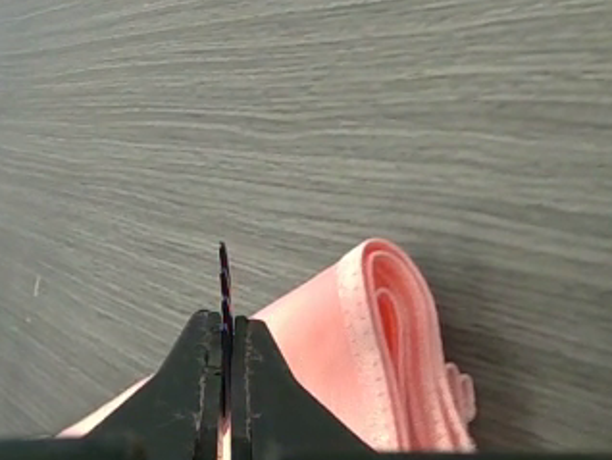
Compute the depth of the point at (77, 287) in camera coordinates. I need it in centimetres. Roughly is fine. Roughly 33 cm
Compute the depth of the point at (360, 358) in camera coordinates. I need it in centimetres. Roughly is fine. Roughly 17 cm
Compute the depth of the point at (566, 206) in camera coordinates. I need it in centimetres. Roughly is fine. Roughly 17 cm
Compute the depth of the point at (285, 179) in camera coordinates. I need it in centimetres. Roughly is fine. Roughly 24 cm
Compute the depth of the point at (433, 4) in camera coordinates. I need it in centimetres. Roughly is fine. Roughly 22 cm
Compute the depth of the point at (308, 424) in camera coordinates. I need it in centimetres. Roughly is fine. Roughly 9 cm
